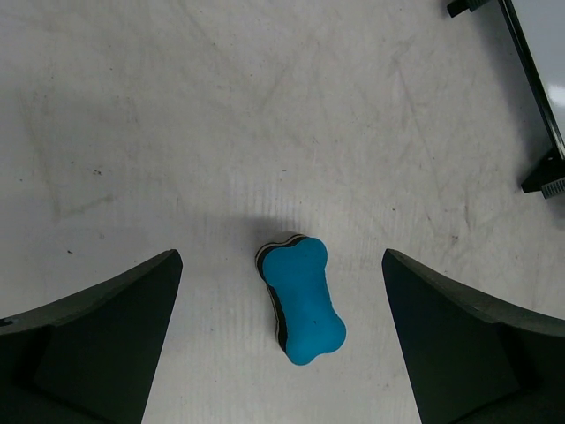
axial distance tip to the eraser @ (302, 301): 0.7 centimeters
